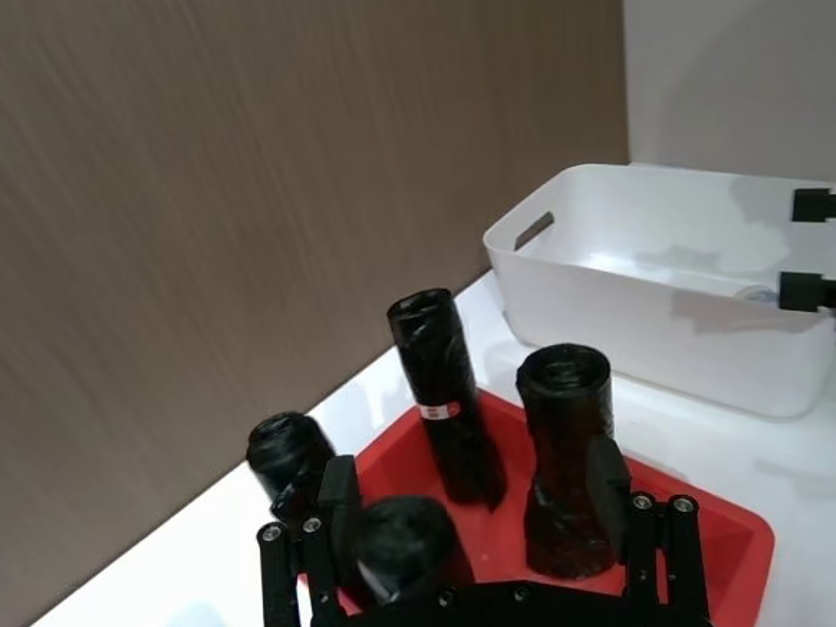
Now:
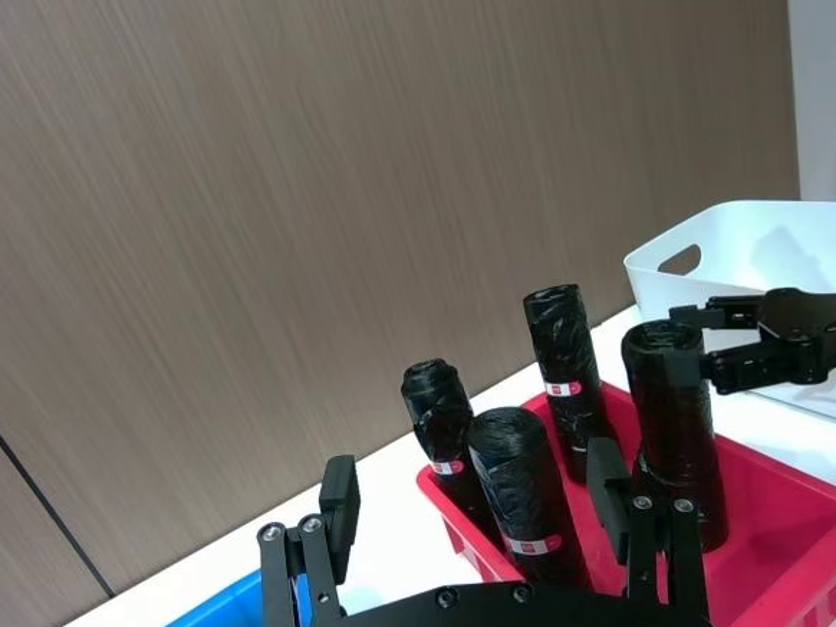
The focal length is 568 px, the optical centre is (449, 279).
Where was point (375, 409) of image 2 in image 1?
[206, 437]
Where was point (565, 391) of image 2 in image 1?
[443, 414]
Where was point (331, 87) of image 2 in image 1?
[96, 30]
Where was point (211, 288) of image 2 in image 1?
out of view
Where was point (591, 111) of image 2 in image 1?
[436, 64]
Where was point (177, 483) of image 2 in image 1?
out of view
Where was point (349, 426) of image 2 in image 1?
[175, 464]
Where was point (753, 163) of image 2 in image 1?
[590, 118]
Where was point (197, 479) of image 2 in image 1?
out of view
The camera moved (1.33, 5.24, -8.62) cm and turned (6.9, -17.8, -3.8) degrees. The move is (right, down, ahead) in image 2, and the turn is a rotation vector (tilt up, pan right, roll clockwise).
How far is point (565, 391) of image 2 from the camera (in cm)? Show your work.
Match in image 1: (443, 414)
Lens distortion: small
Without the rotation = (443, 414) rotated by (-6.9, 17.8, 3.8) degrees = (616, 503)
Shift in y = 503 - 391 = 112 px
Pixels from centre = 503 - 279 = 224 px
Depth = (focal length * move down - pixels from centre * move ahead) / shift = (568 * 5.24 - 224 * (-8.62)) / 112 = (2976.32 - (-1930.88)) / 112 = 4907.2 / 112 = 43.8 cm
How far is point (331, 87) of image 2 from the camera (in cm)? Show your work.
Match in image 1: (96, 30)
Lens distortion: small
Without the rotation = (96, 30) rotated by (-6.9, 17.8, 3.8) degrees = (328, 118)
Shift in y = 118 - 87 = 31 px
Pixels from centre = 118 - 279 = -161 px
Depth = (focal length * move down - pixels from centre * move ahead) / shift = (568 * 5.24 - (-161) * (-8.62)) / 31 = (2976.32 - 1387.82) / 31 = 1588.5 / 31 = 51.2 cm
